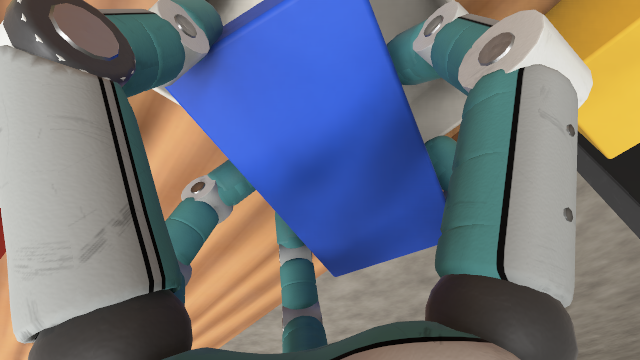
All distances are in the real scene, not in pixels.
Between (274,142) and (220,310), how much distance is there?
394mm

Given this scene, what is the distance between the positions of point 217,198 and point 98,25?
3.36 inches

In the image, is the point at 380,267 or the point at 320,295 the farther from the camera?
the point at 320,295

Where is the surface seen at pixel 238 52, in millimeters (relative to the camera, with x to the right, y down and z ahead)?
(-25, -39, 99)

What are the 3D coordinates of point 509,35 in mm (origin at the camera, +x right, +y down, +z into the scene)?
(36, -27, 61)

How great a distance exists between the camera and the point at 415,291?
2.40 metres

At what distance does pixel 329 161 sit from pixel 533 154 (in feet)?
0.27

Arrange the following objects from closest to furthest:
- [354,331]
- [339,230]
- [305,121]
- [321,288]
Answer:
[305,121] < [339,230] < [321,288] < [354,331]

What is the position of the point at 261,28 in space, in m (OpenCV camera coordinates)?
(-0.017, -0.045, 0.094)

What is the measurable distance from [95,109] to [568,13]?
22.8 centimetres

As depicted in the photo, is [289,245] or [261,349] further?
[261,349]

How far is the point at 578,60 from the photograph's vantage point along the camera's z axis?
0.06 metres

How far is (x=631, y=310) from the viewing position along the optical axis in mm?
3039

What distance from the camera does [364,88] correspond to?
0.351ft

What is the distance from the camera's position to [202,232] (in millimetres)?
126

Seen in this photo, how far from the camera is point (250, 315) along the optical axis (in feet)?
1.51

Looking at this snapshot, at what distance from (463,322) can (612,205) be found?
92.1 centimetres

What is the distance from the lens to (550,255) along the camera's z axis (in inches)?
1.68

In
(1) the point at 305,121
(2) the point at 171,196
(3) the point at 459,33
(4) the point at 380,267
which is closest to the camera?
(3) the point at 459,33

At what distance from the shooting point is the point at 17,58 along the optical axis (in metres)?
0.05

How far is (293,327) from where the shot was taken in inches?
5.44

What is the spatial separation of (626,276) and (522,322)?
3472 mm

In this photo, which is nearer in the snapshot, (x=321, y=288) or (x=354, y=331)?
(x=321, y=288)
